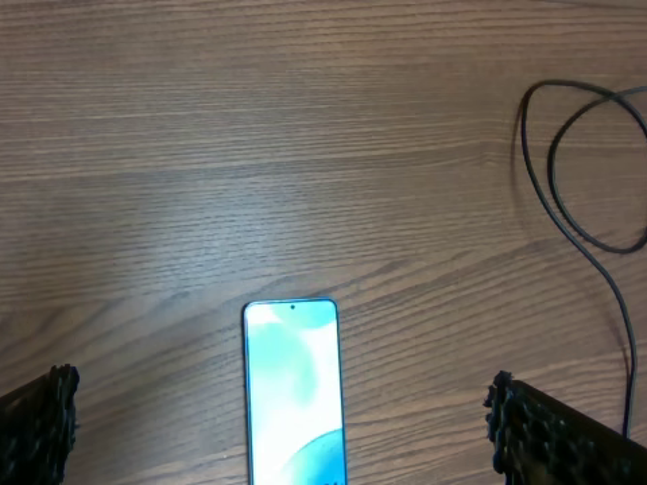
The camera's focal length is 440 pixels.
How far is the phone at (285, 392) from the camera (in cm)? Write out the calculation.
Actual size ≈ 7.4 cm
Opposite edges: (247, 394), (341, 391)
Size in pixels = √((341 − 247)² + (394 − 391)²) = 94 px
Depth = focal length × actual size / size in pixels = 440 × 7.4 / 94 = 34.6 cm
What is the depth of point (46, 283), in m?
0.30
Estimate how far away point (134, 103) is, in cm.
32.8
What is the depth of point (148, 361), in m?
0.31
